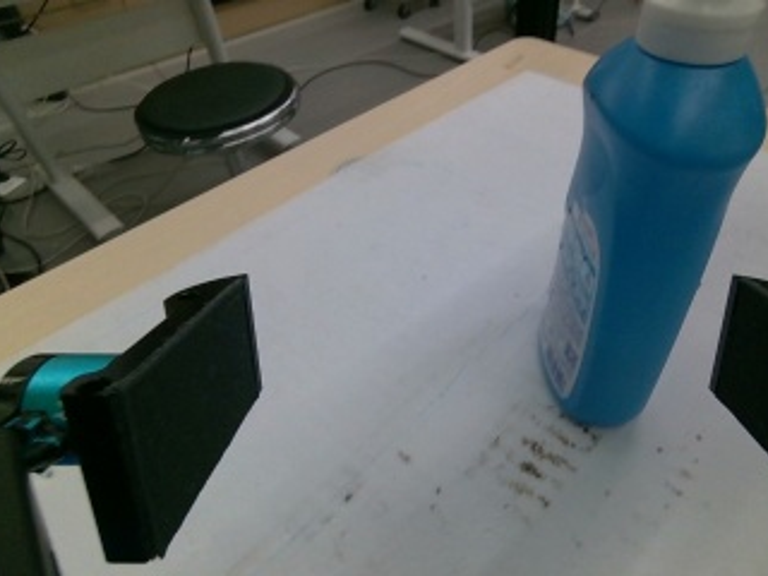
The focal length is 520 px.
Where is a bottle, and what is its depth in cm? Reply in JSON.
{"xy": [649, 217], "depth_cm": 17.0}
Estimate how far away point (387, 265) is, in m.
0.347
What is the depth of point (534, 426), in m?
0.260
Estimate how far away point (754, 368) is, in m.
0.089
